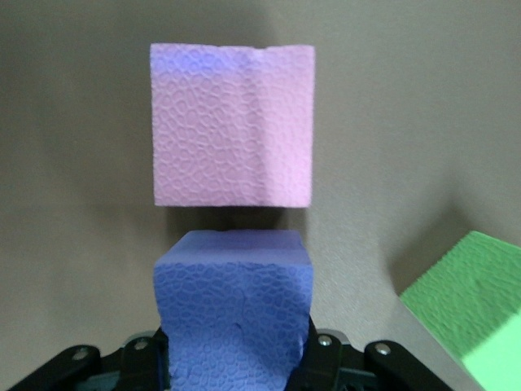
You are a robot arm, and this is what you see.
**Hey, how wide's the pink block seen at x=234, y=122? In cm, please. Use a full sentence.**
In reality, the pink block seen at x=234, y=122 is 6.0 centimetres wide.

**What's the 3D distance the pink block seen at x=234, y=122 to the purple block seen at x=234, y=309? In cm, please. Use a full sentence.**
The segment joining the pink block seen at x=234, y=122 and the purple block seen at x=234, y=309 has a length of 6.8 centimetres.

